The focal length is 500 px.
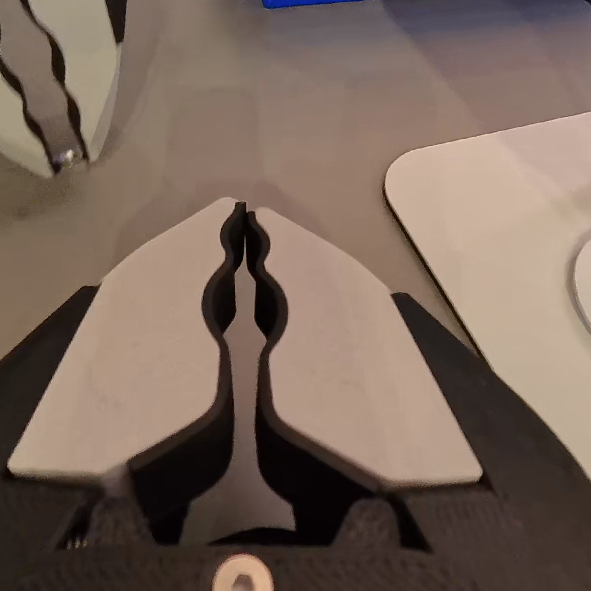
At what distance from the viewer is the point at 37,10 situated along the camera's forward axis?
15.5 cm

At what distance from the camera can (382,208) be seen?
0.234m

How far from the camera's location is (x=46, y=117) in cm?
24.6

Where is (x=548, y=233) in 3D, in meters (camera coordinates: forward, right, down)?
(0.229, 0.108, -0.030)

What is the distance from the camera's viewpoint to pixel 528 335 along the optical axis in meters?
0.203

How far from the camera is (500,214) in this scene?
9.16 inches

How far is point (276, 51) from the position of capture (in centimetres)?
29.1

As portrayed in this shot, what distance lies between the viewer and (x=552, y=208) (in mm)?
237

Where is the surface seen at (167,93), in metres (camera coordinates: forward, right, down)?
(0.263, -0.074, -0.116)

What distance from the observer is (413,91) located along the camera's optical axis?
28.0 centimetres

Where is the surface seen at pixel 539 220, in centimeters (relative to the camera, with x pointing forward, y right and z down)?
(23.3, 10.6, -3.6)

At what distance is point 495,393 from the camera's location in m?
0.082
